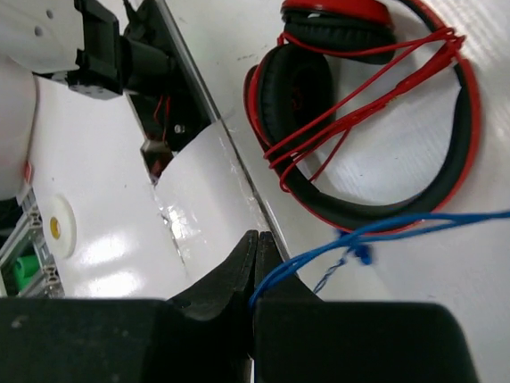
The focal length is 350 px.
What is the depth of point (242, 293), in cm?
8.2
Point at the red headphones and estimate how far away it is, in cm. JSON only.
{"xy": [337, 19], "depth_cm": 22.6}
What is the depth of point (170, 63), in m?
0.42
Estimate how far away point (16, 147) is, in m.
0.68
